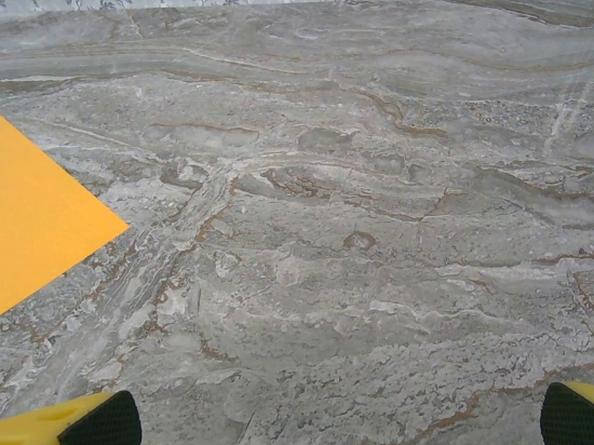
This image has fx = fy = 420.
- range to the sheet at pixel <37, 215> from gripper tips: 200 mm
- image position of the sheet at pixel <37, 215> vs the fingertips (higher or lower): higher
